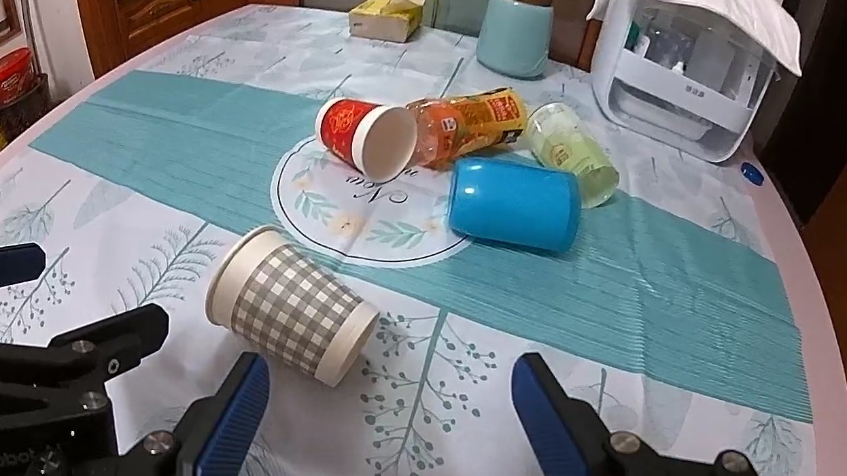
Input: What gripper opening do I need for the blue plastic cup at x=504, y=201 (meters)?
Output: I'd estimate 0.063 meters.
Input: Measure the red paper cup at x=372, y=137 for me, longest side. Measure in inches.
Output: I make the red paper cup at x=372, y=137 about 3.7 inches.
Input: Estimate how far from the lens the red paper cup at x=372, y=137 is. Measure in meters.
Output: Maybe 0.335 meters.
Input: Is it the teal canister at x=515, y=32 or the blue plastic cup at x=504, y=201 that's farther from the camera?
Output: The teal canister is the farther one.
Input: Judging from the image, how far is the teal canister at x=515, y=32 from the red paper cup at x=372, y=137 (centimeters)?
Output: Approximately 34.9 centimeters.
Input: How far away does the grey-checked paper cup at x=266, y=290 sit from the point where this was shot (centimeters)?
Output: The depth is 21.4 centimeters.
